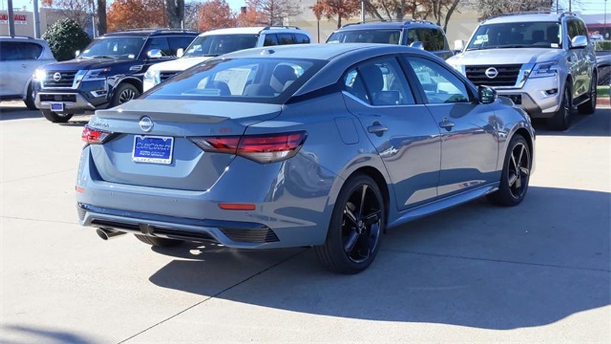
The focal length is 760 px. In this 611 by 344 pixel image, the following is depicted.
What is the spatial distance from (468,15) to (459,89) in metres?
52.9

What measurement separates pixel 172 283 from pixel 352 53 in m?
2.23

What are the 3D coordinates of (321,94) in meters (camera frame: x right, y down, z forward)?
(0.12, -0.55, 5.45)

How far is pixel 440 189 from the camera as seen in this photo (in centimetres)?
649

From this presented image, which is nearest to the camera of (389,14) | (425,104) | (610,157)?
(425,104)

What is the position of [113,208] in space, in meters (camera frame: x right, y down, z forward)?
(-1.31, 0.25, 5.23)

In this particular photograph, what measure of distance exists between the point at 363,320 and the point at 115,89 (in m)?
12.1

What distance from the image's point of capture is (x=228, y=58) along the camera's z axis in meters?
6.37

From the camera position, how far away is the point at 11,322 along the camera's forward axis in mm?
4809

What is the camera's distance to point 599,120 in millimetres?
15359

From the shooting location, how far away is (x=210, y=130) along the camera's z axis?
4.90 m

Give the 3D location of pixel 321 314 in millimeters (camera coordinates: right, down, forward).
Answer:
(104, 902, 4844)

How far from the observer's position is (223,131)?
4879 mm

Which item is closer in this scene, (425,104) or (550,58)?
(425,104)

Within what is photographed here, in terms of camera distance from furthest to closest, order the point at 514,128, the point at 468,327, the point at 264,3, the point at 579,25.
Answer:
the point at 264,3, the point at 579,25, the point at 514,128, the point at 468,327

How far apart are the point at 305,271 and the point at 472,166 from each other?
208 centimetres

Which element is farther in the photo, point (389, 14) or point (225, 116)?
point (389, 14)

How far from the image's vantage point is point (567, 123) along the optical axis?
1369 cm

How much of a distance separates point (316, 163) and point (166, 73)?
32.8 feet

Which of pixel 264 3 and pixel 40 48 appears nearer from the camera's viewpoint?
pixel 40 48

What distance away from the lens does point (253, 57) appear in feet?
20.3

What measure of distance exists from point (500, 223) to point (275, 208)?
2912 millimetres

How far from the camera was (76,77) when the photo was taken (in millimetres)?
15438
